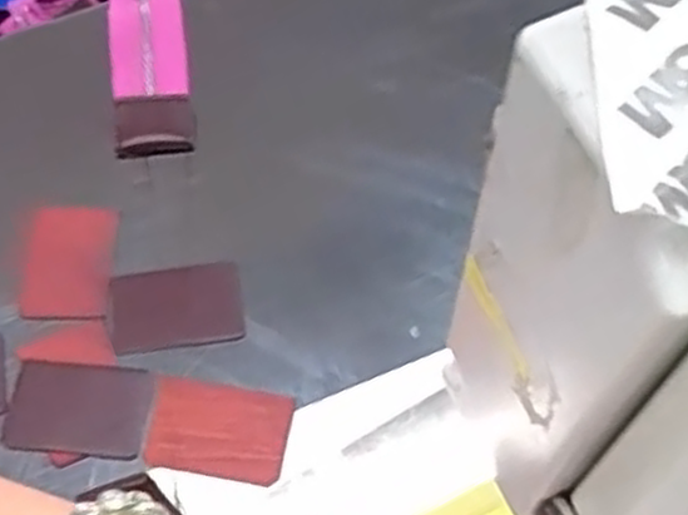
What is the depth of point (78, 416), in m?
0.354
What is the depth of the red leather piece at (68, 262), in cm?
38.9
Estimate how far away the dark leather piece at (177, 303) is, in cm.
38.0
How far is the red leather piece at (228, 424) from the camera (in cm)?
35.1
